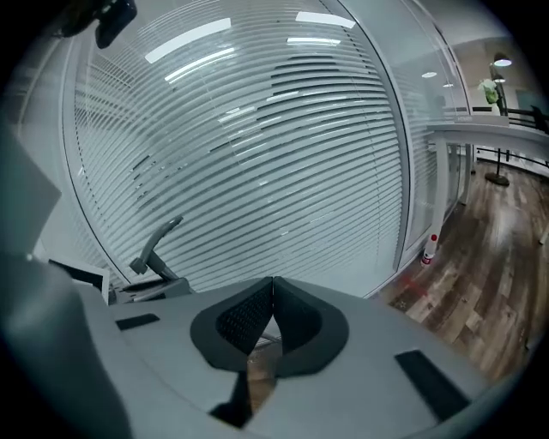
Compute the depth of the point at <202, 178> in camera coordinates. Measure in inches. Its depth is about 10.0 inches.
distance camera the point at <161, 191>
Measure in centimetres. I'd estimate 24.2 centimetres.
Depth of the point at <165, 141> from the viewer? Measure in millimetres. 207 millimetres or so.
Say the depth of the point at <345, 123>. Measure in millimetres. Estimated at 260 millimetres.
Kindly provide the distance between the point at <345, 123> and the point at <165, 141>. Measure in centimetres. roughly 42.2 centimetres
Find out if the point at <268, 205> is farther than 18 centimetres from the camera yes
